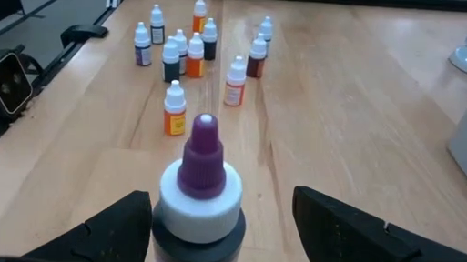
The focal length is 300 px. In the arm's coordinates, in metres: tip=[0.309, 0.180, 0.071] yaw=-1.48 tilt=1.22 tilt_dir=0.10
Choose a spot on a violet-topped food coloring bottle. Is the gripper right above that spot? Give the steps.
Violet-topped food coloring bottle: pixel (198, 200)
Going straight down, the gripper lands at: (224, 197)
Offset right in the picture ≈ -0.009 m
Offset up in the picture ≈ -0.012 m
Picture right, in the arm's axes = (cos(yaw), sin(yaw)) = (cos(-1.48), sin(-1.48)) = (0.091, -0.996)
Picture up, in the arm's axes = (-sin(yaw), cos(yaw)) = (0.996, 0.091)
Move = offset right · picture right + offset up · picture up = -0.009 · (0.091, -0.996) + (-0.012) · (0.996, 0.091) = (-0.013, 0.008) m
New position = tip + move = (0.309, 0.180) + (-0.013, 0.008) = (0.296, 0.188) m
Distance to move = √((-0.013)² + 0.008²) = 0.015 m
Lined up (within 0.02 m)? 0.015 < 0.02, so yes
